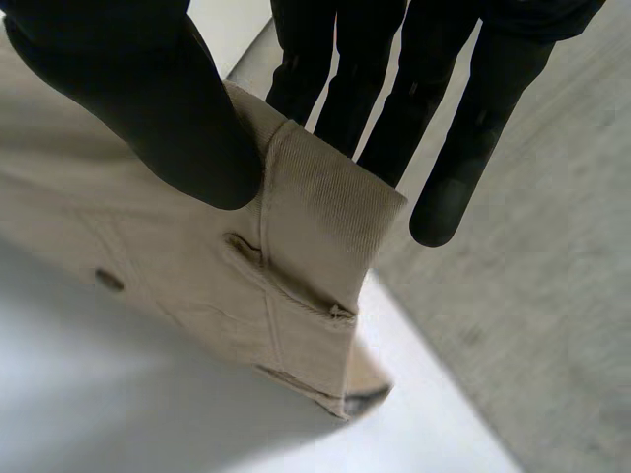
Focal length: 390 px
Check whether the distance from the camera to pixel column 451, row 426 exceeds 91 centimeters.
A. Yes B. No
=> B.
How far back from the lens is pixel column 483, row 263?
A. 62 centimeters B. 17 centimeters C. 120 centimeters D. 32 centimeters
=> A.
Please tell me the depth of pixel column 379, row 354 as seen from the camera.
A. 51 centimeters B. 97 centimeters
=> A.
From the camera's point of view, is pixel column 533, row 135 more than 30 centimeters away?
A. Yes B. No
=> A.
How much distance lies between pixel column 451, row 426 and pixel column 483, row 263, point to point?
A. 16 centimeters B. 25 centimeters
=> B.
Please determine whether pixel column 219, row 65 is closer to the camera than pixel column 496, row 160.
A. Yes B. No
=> B.
